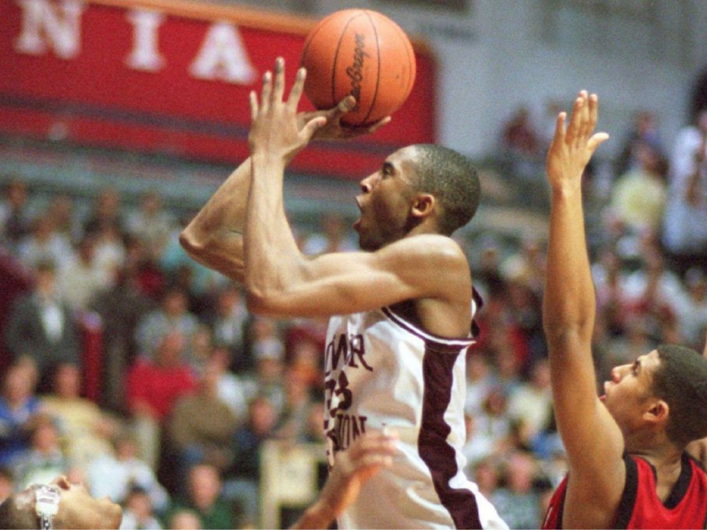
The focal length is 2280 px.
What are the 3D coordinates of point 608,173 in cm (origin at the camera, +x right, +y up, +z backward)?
(337, 120, -3009)

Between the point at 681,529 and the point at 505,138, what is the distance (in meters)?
25.0

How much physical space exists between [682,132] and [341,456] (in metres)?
26.0

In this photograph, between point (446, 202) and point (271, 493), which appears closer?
point (446, 202)

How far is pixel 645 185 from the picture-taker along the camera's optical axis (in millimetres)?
27558

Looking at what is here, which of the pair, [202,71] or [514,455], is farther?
[202,71]

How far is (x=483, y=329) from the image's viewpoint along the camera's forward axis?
2112 cm

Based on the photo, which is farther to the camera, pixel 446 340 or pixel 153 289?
pixel 153 289

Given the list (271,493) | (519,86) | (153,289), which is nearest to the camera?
(271,493)

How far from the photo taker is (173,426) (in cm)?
1646

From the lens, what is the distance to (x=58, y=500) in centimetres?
643

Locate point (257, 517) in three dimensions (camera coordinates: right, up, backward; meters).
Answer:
(-0.66, -1.73, -15.59)

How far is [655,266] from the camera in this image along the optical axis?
24.1 metres

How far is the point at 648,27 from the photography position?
1387 inches

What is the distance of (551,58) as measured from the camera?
33.9 m

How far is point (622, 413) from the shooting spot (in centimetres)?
648

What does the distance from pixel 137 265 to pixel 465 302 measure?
13606 millimetres

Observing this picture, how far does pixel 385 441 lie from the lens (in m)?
5.27

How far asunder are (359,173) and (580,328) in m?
21.6

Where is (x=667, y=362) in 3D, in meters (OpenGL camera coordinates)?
(0.88, -0.27, -6.41)

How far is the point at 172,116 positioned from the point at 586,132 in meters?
19.9

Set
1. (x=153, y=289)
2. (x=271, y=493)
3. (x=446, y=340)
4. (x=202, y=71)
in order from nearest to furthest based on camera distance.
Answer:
(x=446, y=340) → (x=271, y=493) → (x=153, y=289) → (x=202, y=71)

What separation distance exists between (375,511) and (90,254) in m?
13.4
